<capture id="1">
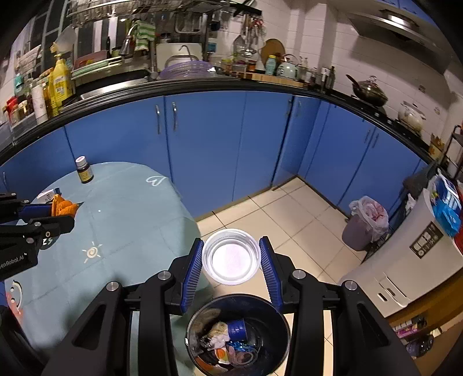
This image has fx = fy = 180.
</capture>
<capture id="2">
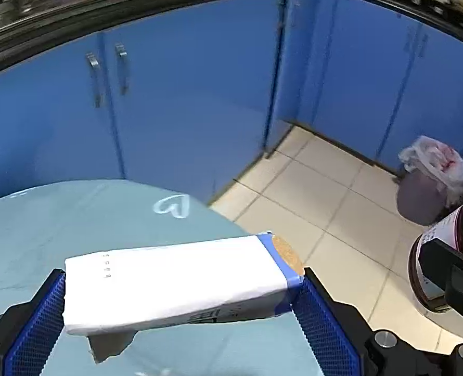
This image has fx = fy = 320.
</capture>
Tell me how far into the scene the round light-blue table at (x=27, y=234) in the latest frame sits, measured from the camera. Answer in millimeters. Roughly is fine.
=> 344 mm
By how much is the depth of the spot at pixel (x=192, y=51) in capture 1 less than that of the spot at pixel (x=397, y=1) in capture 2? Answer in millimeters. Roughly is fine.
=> 241 mm
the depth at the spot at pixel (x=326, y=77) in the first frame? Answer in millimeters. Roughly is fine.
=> 1143 mm
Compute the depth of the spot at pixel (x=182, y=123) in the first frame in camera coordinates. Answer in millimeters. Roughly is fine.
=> 636 mm
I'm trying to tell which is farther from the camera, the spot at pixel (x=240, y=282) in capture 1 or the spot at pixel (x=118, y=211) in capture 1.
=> The spot at pixel (x=118, y=211) in capture 1
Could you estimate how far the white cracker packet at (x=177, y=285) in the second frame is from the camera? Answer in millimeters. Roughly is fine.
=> 101 mm
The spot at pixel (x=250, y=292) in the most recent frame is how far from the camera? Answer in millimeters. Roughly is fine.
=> 103 mm
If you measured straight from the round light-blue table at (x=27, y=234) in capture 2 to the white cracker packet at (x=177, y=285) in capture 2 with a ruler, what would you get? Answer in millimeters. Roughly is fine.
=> 340 mm
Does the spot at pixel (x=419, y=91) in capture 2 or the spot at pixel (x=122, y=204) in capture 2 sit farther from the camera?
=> The spot at pixel (x=419, y=91) in capture 2
